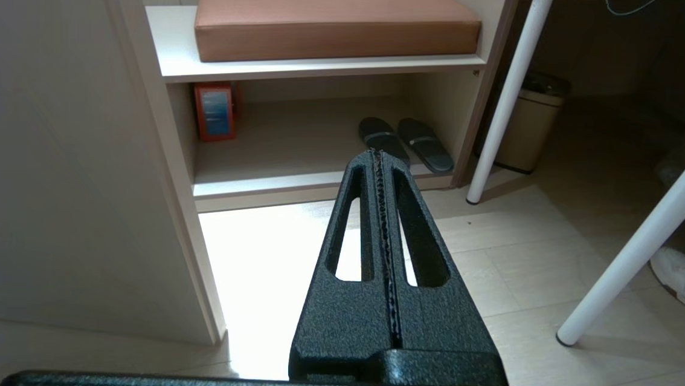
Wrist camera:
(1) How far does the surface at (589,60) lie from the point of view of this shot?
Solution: Roughly 174.9 centimeters from the viewpoint.
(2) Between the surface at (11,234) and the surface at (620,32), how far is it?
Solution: Around 216.7 centimeters.
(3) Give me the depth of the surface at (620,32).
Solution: Somewhere near 168.2 centimeters.
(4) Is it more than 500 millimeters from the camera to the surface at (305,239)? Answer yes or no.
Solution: Yes
